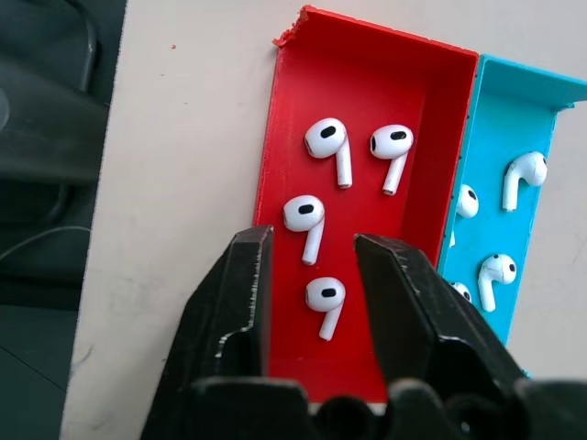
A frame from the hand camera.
camera-to-blue tray @ (x=541, y=100) distance - 0.171m.
distance camera to the red tray @ (x=367, y=137) - 0.161m.
line length the earbuds @ (x=325, y=300) to the blue tray @ (x=541, y=100) - 0.140m.
the earbuds @ (x=325, y=300) depth (from camera) - 0.157m.
